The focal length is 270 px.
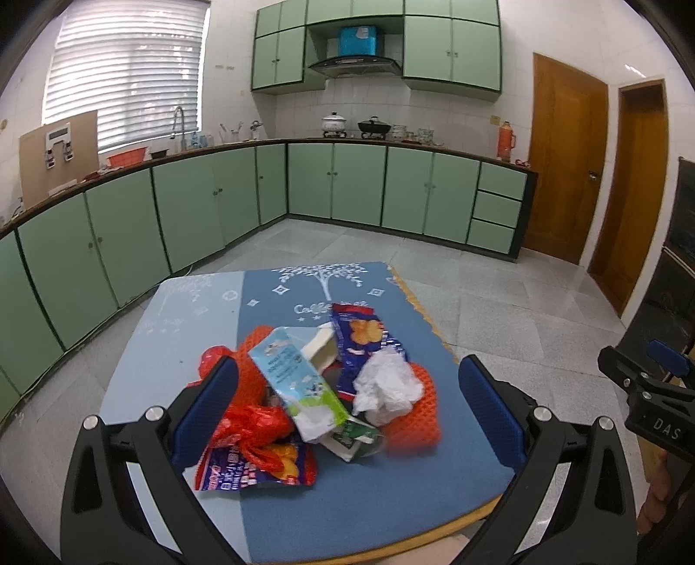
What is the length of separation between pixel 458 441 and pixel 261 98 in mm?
3219

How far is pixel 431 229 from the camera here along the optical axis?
209.3cm

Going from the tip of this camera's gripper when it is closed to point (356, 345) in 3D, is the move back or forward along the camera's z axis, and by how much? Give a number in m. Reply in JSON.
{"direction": "forward", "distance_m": 0.176}

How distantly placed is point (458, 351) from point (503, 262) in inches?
48.89

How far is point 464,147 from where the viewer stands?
6.934ft

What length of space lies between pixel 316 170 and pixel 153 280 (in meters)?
1.616

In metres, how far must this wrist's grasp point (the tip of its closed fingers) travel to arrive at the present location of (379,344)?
0.202

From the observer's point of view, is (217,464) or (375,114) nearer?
(217,464)

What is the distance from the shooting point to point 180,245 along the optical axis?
1.444 m

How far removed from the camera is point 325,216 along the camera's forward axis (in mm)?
2409

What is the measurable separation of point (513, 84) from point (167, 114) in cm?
300.6

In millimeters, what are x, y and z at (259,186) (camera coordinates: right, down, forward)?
(-751, -821, 2026)

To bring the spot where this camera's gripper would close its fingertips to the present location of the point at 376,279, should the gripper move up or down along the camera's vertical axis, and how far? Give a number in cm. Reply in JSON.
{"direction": "up", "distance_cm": 4.8}

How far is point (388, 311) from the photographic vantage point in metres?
0.482

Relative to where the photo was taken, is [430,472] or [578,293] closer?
[430,472]

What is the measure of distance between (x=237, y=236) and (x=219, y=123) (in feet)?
3.839

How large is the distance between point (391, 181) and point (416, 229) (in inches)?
17.41

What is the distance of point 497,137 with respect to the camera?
6.331 feet

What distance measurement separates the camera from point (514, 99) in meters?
1.662

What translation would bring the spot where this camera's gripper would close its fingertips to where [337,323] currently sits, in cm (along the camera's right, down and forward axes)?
(-1.4, 0.9, 18.1)

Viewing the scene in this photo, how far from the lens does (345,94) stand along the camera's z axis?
2.245m

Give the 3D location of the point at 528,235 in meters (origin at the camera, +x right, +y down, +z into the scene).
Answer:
(1.809, -0.508, 2.236)

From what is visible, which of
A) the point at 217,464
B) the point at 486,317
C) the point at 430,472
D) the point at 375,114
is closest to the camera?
the point at 217,464

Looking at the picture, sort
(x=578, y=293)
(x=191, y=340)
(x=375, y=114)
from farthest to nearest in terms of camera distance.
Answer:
(x=375, y=114), (x=578, y=293), (x=191, y=340)

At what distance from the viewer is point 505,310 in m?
1.371

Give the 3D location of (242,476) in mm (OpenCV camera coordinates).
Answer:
(-106, 188, 196)

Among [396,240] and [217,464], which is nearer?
[217,464]
